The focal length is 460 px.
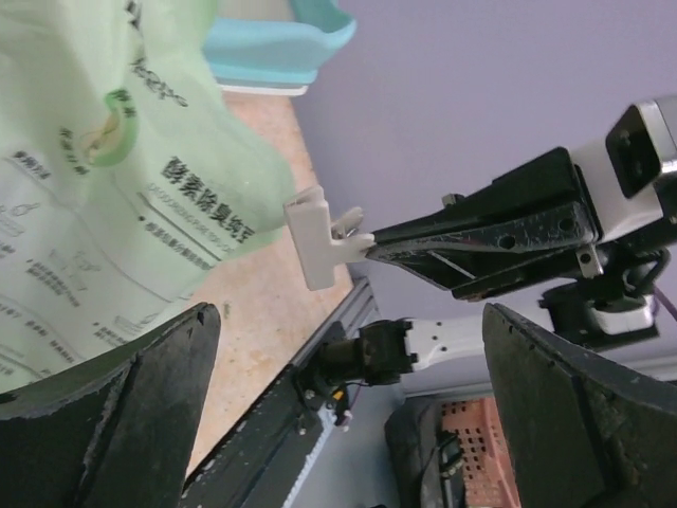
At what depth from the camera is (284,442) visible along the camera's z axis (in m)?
0.570

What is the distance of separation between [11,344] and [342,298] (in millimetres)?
654

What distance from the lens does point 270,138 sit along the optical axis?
29.65 inches

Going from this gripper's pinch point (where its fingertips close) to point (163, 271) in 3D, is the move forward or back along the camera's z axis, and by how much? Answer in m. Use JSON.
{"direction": "forward", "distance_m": 0.089}

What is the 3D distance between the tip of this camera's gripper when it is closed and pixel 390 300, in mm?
858

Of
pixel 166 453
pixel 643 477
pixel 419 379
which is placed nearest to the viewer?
pixel 643 477

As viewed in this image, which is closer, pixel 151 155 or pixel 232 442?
pixel 151 155

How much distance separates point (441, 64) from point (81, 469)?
2.868ft

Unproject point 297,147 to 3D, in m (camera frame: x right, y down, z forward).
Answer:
(-0.075, -0.196, 0.846)

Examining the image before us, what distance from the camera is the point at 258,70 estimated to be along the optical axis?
523 millimetres

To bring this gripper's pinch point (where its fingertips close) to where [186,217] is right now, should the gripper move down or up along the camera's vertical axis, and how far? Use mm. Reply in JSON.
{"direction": "up", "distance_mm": 38}

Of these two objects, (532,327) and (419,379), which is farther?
(419,379)

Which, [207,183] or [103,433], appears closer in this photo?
[103,433]

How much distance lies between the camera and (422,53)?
83.2cm

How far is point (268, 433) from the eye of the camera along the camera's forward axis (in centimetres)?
54.8

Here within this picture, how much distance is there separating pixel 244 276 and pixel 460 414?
2.104 feet

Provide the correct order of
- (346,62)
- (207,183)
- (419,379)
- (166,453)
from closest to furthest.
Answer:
(166,453) < (207,183) < (346,62) < (419,379)

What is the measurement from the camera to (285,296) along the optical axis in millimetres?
673

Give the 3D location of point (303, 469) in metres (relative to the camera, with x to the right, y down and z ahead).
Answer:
(-0.046, 0.279, 0.591)

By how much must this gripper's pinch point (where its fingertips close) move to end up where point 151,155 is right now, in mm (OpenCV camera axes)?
(-89, -64, 60)

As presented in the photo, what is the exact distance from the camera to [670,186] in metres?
0.223

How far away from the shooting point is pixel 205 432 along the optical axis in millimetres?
463

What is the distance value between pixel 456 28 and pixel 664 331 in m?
0.688

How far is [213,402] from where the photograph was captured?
1.581 ft

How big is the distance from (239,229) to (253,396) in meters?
0.335

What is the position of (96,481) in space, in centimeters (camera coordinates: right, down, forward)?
(-4.2, 3.9, 7.9)

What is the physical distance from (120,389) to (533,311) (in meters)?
0.613
